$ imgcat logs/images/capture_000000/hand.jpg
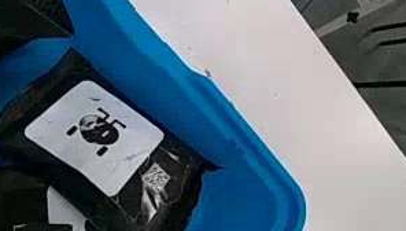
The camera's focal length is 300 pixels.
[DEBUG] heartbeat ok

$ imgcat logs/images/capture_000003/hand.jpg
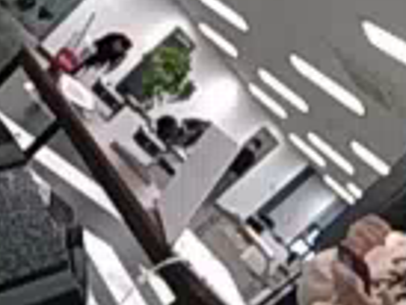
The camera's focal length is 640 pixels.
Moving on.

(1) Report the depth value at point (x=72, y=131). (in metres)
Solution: roughly 1.718 meters
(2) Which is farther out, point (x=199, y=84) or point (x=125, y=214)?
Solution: point (x=199, y=84)
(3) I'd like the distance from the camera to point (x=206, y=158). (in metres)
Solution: roughly 1.468 meters
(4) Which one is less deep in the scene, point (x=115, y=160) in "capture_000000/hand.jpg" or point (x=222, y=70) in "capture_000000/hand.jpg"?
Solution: point (x=115, y=160) in "capture_000000/hand.jpg"
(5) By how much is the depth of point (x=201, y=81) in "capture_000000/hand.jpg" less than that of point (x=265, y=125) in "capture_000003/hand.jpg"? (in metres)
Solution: 7.349 meters
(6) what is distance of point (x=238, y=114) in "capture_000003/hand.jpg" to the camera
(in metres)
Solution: roughly 7.429 meters
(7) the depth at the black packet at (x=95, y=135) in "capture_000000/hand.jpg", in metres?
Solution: roughly 0.172 meters
